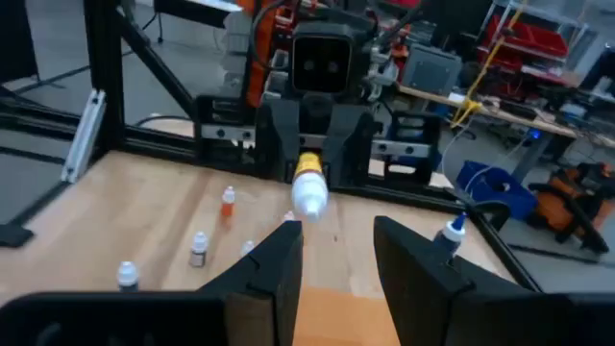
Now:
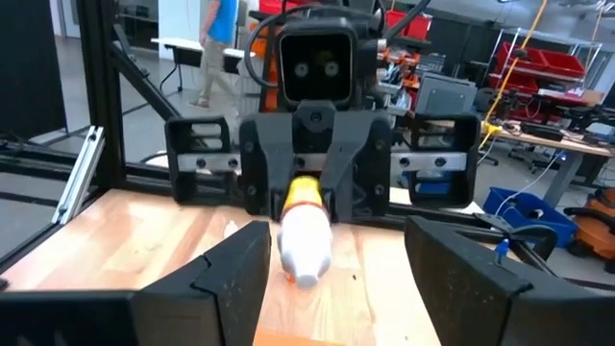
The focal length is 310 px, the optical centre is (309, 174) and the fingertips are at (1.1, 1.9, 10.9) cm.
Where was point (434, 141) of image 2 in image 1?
[408, 133]
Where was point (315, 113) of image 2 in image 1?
[318, 103]
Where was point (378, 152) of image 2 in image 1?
[363, 138]
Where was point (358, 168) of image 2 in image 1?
[347, 149]
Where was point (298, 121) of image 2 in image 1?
[304, 108]
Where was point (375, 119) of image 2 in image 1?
[363, 113]
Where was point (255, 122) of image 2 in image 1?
[270, 107]
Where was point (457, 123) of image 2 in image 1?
[426, 121]
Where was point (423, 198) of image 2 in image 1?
[394, 175]
